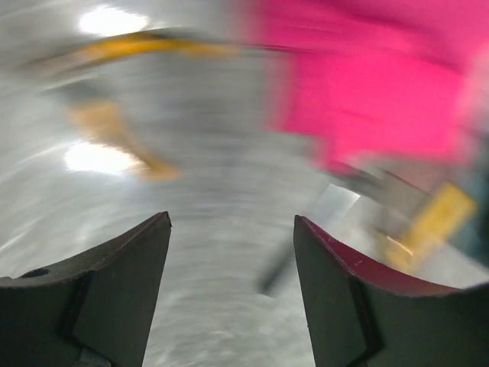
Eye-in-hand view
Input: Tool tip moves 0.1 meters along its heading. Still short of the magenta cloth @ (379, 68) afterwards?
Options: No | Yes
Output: Yes
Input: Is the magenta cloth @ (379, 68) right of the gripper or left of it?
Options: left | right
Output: right
